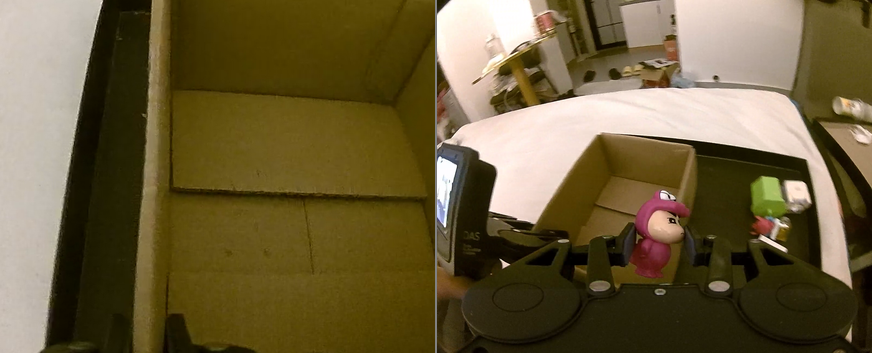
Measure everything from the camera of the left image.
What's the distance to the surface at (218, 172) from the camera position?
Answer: 22.0 centimeters
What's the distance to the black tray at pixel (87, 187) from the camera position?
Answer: 23.0 centimeters
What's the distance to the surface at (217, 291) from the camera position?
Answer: 19.1 centimeters
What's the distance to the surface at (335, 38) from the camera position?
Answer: 21.8 centimeters
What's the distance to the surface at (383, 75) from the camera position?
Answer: 23.7 centimeters
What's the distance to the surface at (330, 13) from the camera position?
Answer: 20.6 centimeters
